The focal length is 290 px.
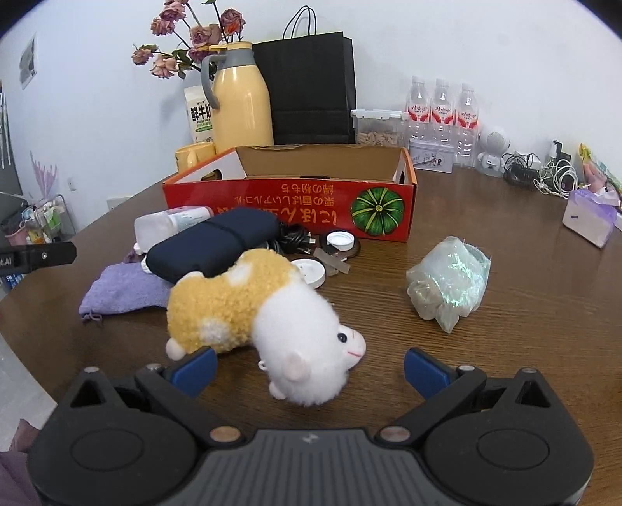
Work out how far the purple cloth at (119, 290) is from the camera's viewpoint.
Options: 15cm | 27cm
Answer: 27cm
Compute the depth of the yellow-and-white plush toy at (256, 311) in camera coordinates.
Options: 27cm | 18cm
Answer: 18cm
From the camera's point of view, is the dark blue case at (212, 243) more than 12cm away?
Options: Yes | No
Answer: Yes
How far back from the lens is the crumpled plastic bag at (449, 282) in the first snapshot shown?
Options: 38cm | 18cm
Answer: 18cm
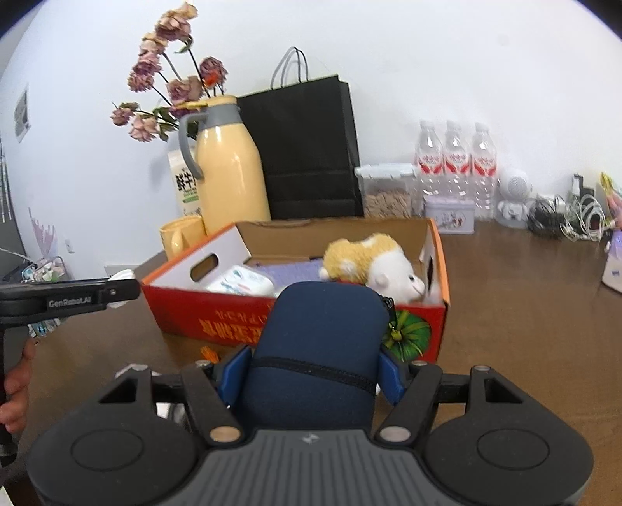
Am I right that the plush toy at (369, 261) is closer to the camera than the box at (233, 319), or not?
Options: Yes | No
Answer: No
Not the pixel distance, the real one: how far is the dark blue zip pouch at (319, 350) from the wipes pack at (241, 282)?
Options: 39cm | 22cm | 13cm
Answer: 22cm
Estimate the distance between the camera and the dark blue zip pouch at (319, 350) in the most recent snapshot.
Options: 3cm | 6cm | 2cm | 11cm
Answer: 11cm
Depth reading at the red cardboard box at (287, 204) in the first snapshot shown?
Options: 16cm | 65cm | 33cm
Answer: 33cm
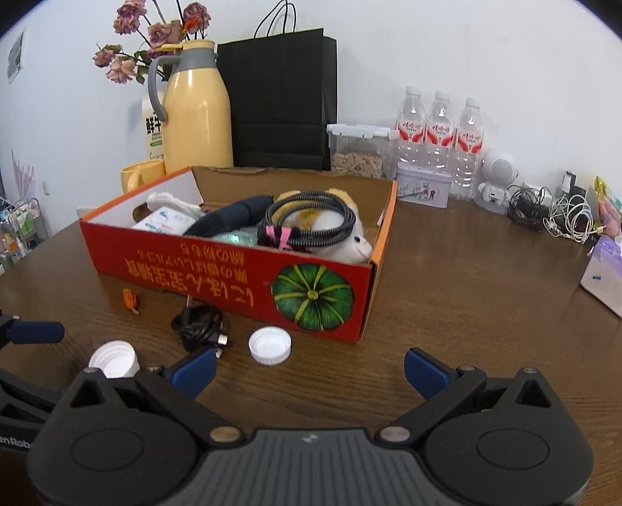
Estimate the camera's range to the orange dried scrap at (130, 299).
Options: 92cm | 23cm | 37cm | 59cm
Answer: 23cm
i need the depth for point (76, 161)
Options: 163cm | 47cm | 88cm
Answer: 88cm
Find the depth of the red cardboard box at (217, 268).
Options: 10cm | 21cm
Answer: 21cm
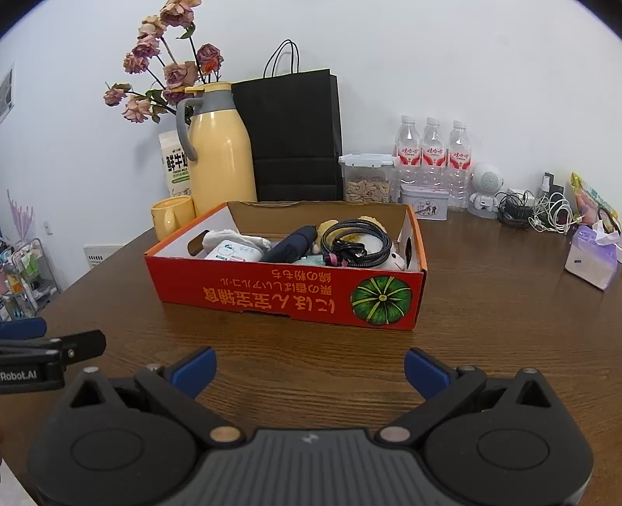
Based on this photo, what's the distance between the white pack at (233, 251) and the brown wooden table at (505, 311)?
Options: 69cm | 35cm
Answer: 35cm
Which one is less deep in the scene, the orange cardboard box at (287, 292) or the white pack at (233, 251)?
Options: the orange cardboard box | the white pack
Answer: the orange cardboard box
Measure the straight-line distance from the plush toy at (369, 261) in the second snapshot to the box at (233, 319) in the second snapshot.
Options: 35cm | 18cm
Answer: 18cm
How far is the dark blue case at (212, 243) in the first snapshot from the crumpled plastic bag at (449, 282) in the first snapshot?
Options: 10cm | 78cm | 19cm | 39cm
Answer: 19cm
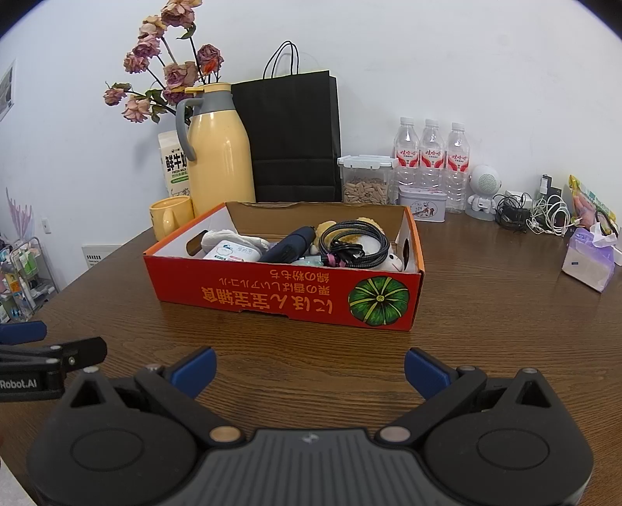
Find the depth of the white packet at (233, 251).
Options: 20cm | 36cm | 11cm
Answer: 36cm
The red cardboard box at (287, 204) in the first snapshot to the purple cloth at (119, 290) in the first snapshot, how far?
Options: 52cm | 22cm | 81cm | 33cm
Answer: 22cm
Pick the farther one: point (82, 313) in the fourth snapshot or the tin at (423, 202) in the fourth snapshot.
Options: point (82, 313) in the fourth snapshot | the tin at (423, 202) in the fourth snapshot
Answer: the tin at (423, 202) in the fourth snapshot
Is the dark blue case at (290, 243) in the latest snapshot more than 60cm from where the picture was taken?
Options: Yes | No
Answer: No
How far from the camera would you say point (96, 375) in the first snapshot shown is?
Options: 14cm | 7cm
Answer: 7cm
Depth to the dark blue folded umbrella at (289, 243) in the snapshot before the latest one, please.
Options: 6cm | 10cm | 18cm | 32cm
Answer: 32cm
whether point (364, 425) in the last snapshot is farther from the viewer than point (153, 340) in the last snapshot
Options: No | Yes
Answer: No
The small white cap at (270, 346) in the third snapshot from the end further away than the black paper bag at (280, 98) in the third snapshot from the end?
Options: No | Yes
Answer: No
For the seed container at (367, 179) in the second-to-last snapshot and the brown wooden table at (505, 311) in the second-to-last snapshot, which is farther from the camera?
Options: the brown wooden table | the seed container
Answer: the seed container
